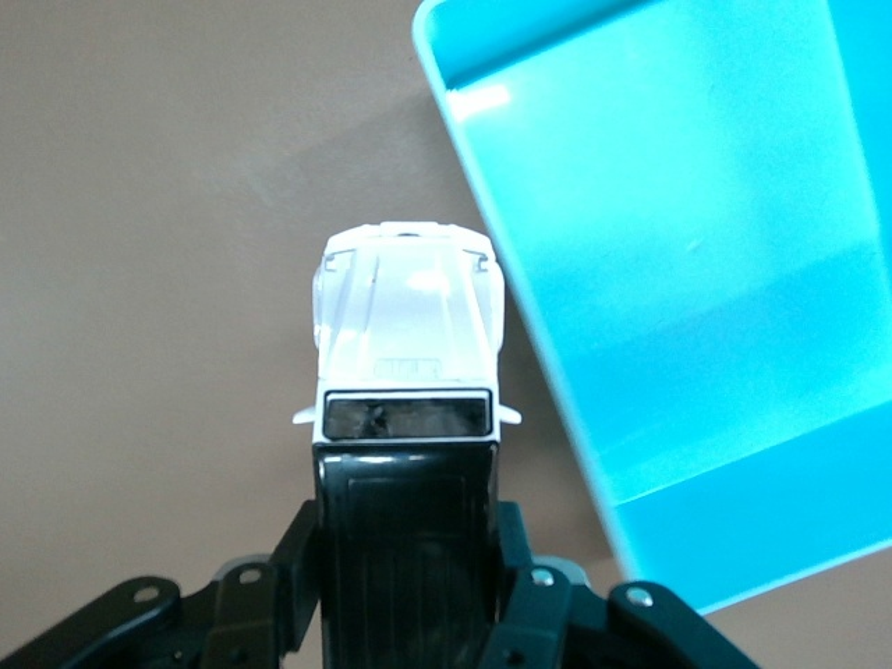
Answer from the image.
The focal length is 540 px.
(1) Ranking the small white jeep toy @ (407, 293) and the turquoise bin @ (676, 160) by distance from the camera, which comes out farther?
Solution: The turquoise bin
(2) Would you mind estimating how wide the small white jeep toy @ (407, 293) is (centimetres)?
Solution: 4.8 centimetres
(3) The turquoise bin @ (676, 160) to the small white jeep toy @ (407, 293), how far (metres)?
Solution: 0.255 metres
